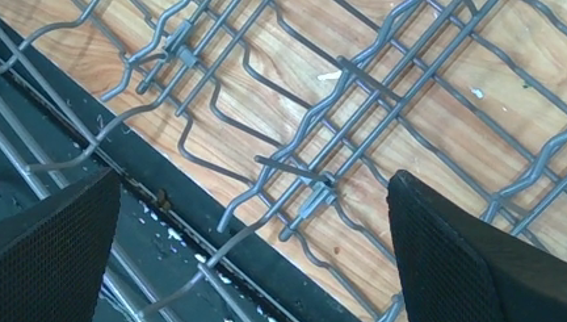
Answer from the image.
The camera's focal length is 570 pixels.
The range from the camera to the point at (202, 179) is 355 millimeters.
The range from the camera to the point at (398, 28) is 302 millimeters.
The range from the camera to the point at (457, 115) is 297 millimeters.
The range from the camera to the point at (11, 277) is 91 millimeters.
